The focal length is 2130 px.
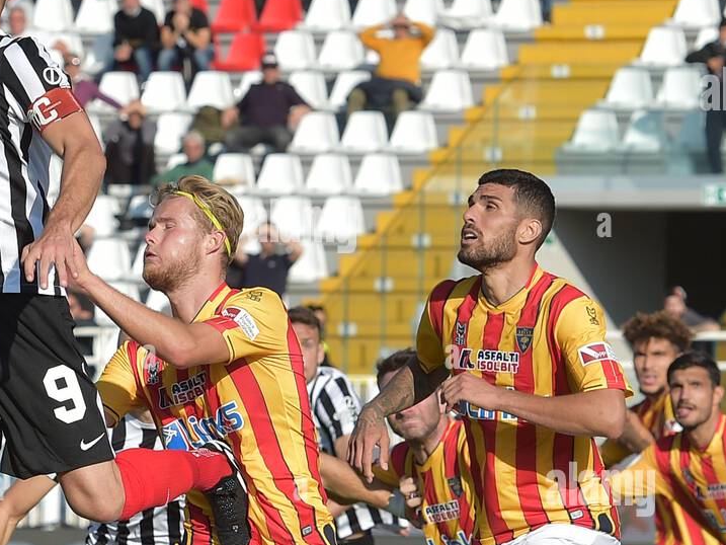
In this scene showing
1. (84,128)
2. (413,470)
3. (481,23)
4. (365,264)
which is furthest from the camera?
(481,23)

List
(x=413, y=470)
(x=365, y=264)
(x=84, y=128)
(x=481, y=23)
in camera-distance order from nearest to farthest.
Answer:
(x=84, y=128) < (x=413, y=470) < (x=365, y=264) < (x=481, y=23)

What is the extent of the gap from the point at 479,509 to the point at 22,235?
5.91 feet

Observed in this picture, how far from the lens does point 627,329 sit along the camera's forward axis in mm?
10346

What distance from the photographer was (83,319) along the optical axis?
14739mm

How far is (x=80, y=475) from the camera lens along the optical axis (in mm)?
6267

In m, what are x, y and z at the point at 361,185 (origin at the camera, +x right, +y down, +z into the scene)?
(-0.01, -0.71, 17.46)

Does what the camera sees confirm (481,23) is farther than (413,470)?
Yes

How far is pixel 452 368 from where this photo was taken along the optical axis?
7.08m

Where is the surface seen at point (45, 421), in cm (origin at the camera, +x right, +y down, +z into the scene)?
(-94, 44, 623)

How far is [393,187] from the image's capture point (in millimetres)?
17312

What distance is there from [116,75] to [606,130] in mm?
5324

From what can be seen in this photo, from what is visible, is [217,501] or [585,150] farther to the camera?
[585,150]

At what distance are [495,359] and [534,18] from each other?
483 inches

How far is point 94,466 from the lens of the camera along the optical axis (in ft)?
20.6

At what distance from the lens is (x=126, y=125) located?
57.8 feet

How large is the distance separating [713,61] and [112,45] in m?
6.17

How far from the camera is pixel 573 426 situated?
6486 millimetres

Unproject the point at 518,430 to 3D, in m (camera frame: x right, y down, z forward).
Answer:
(0.51, 0.52, 6.98)

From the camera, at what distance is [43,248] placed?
5591mm

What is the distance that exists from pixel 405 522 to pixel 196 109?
7130 millimetres

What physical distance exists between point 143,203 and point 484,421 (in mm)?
10539

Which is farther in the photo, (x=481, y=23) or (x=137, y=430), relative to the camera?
(x=481, y=23)
